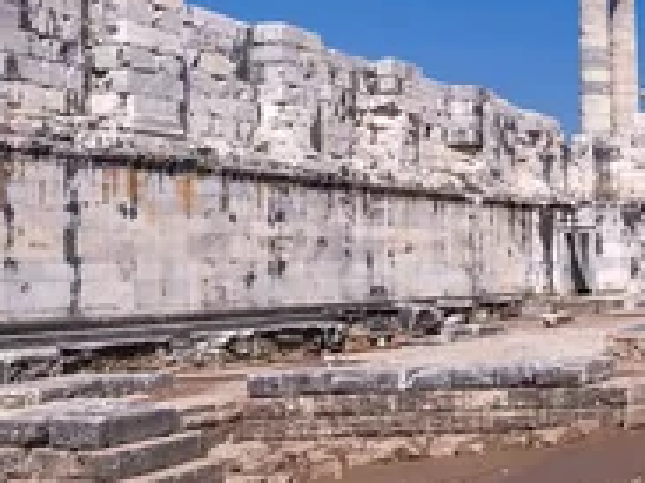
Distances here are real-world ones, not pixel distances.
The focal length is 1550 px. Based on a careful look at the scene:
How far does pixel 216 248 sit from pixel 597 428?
727cm

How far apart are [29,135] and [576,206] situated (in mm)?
17442

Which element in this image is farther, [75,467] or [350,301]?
[350,301]

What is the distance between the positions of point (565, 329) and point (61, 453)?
1486 cm

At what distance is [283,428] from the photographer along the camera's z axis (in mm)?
12411

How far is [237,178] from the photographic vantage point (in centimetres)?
1874

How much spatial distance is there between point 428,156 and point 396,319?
140 inches

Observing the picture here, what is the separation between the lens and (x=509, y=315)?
87.3 feet

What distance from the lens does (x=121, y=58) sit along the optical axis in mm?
17241

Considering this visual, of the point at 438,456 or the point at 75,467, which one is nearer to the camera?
the point at 75,467

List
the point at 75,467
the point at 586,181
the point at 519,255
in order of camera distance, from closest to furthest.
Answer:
1. the point at 75,467
2. the point at 519,255
3. the point at 586,181

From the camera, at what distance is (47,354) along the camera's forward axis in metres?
14.8

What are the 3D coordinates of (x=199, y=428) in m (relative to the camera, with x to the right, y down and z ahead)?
(-0.86, 1.33, 11.42)

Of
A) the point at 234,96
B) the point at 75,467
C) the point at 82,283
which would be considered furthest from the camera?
the point at 234,96

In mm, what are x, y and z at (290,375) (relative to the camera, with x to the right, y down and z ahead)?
(-239, 1067, 12648)

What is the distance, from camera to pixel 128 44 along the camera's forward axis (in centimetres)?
1741

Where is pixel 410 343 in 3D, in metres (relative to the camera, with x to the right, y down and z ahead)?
(1.21, 1.39, 21.33)

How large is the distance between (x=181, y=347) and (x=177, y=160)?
6.71 feet

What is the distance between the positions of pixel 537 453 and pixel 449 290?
13214mm

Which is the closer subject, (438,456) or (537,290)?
(438,456)

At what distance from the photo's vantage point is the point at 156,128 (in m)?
17.5

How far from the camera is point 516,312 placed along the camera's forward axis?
88.2 feet

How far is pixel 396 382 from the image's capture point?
12465 mm
